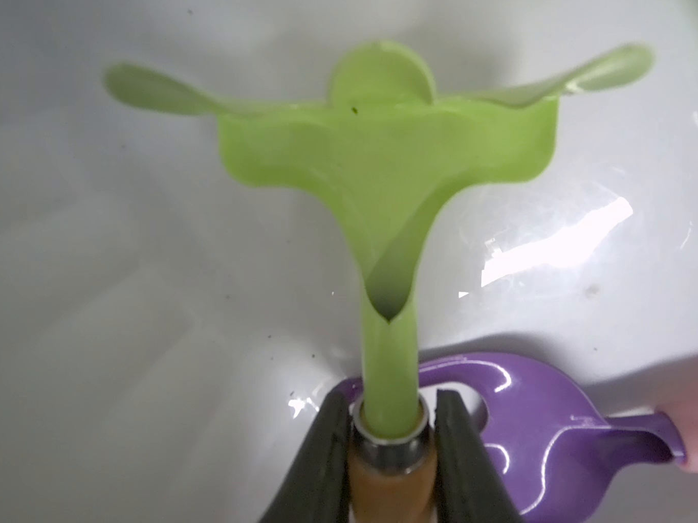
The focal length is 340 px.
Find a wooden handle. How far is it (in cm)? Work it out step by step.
Location: (390, 498)
Edges: (349, 481), (434, 481)
Size in the image = 434 - 349 = 85 px
True size ~ 1.8 cm
Depth = focal length * true size / size in the image = 340 * 1.8 / 85 = 7.2 cm
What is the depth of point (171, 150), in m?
0.092
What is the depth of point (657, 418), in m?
0.105
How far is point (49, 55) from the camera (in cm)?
8.4
